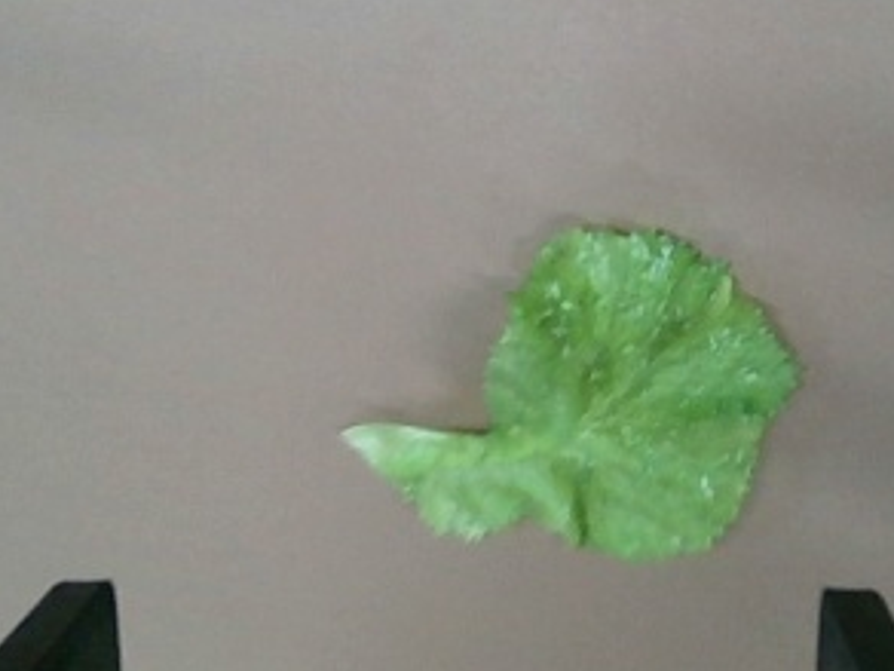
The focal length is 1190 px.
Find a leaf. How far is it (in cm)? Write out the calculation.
Location: (638, 378)
Edges: (477, 537), (738, 292)
Span in the image = √((738 − 477)² + (537 − 292)²) = 358 px
Actual span ≈ 14.2 cm
Depth = focal length × actual span ÷ span in the image = 1190 × 14.2 ÷ 358 = 47.2 cm
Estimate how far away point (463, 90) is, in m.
0.442
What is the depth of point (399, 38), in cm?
44.1
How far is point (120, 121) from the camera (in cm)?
45.8
